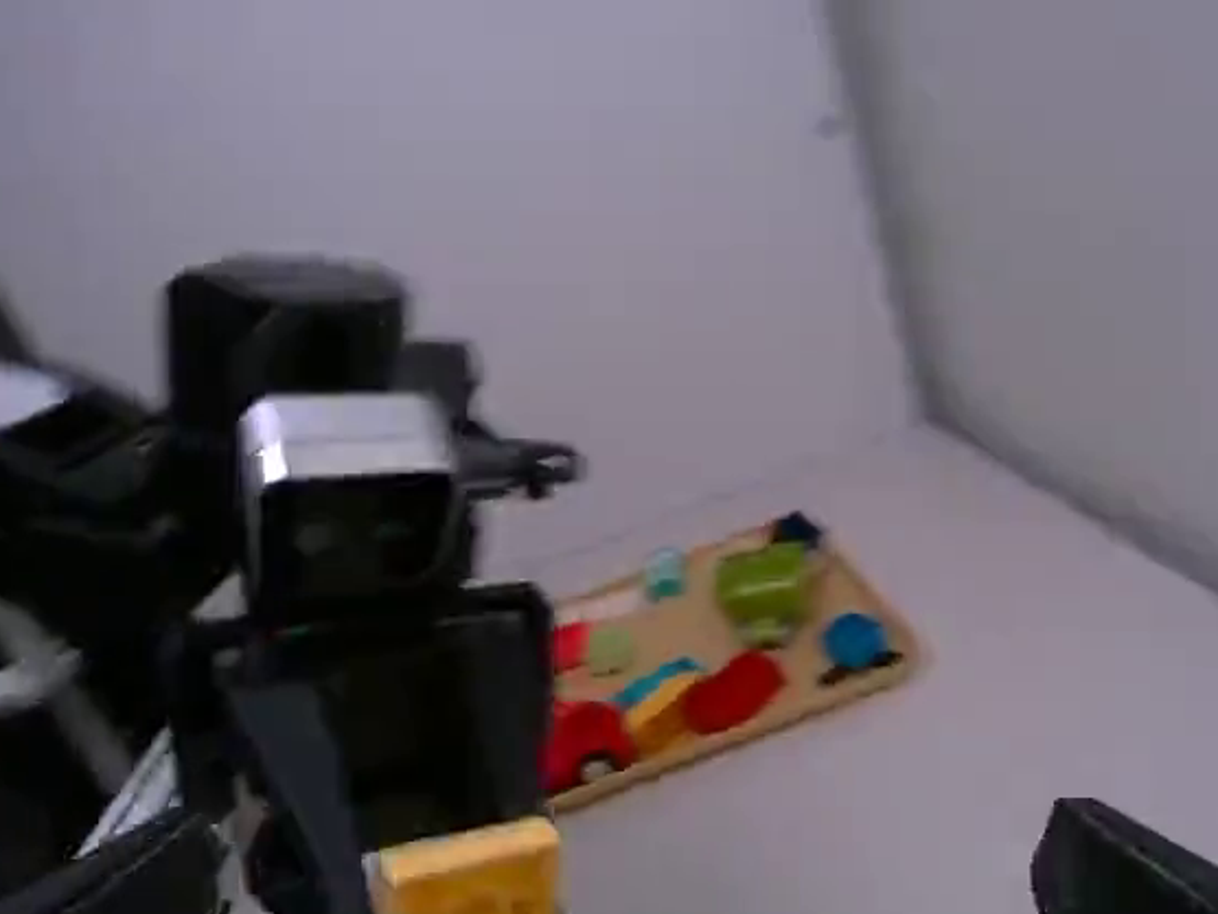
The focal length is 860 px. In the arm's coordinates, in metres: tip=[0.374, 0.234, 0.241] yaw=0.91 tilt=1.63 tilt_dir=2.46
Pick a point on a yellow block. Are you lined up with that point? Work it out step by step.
Yellow block: pixel (465, 899)
Going straight down, the gripper lands: below the picture
Offset right in the picture: about -0.044 m
Offset up in the picture: about 0.042 m
Picture right, in the arm's axes = (cos(yaw), sin(yaw)) = (cos(0.91), sin(0.91)) = (0.614, 0.790)
Picture up, in the arm's axes = (-sin(yaw), cos(yaw)) = (-0.790, 0.614)
Move = offset right * picture right + offset up * picture up = -0.044 * (0.614, 0.790) + 0.042 * (-0.790, 0.614) = (-0.060, -0.009) m
Target = tip + move = (0.374, 0.234) + (-0.060, -0.009) = (0.314, 0.225) m
Length of the move = sqrt((-0.060)^2 + (-0.009)^2) = 0.061 m
Lined up (within 0.02 m)? 0.061 >= 0.02, so no
